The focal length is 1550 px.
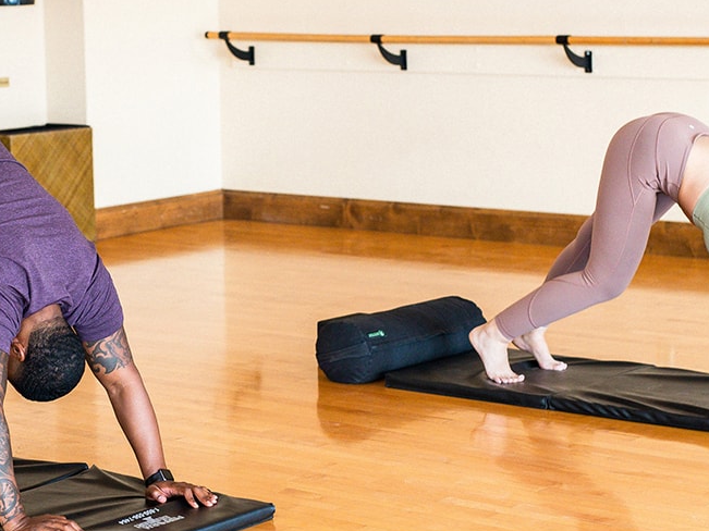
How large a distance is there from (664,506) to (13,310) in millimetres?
1415

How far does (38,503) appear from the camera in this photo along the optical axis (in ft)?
10.3

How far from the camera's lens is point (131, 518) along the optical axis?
9.93ft

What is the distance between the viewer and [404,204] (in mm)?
7333

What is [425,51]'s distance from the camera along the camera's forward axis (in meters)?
7.14

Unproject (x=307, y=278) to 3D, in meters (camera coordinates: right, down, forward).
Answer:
(-0.19, 0.05, 6.14)

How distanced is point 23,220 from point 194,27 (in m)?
4.83

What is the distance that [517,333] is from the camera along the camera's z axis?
13.9 feet

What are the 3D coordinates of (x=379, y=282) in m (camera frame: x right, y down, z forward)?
(0.10, 0.07, 6.00)

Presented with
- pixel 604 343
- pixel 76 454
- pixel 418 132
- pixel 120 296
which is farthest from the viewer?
pixel 418 132

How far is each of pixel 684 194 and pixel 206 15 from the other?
4.18 meters

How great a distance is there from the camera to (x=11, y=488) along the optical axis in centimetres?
286

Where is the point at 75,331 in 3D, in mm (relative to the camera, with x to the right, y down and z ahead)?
(-541, 128, 3001)

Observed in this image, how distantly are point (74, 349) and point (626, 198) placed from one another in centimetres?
173

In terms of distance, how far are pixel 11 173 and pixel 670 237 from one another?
406 centimetres

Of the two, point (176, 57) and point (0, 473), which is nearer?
point (0, 473)

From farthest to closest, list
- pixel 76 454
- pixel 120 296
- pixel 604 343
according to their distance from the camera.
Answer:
1. pixel 120 296
2. pixel 604 343
3. pixel 76 454

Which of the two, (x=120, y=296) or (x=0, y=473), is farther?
(x=120, y=296)

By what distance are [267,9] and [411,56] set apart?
85 cm

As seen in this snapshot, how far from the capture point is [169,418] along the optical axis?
13.2 ft

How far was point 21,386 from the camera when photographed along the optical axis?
113 inches

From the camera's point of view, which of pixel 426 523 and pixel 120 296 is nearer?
pixel 426 523

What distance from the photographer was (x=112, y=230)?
728cm
